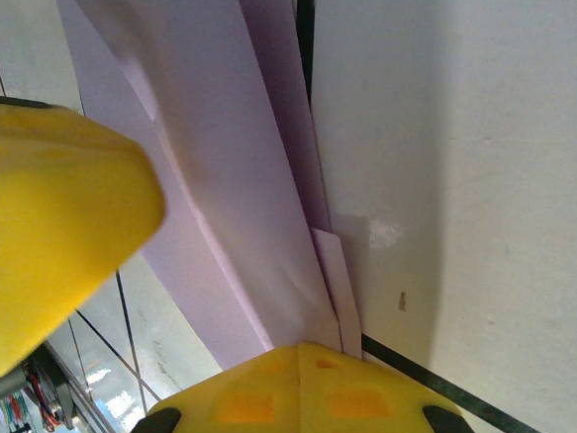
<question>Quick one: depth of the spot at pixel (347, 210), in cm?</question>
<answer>Somewhere near 7.1 cm.</answer>
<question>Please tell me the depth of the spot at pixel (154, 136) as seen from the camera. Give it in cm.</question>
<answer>Maybe 11.0 cm.</answer>
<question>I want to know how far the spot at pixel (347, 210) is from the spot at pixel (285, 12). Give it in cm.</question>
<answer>Straight line: 3.6 cm.</answer>
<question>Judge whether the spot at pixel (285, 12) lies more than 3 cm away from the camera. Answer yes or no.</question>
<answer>yes</answer>
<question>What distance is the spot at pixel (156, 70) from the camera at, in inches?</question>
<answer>I'd estimate 3.8 in.</answer>
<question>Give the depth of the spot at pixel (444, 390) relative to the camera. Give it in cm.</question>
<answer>Estimated at 6.8 cm.</answer>
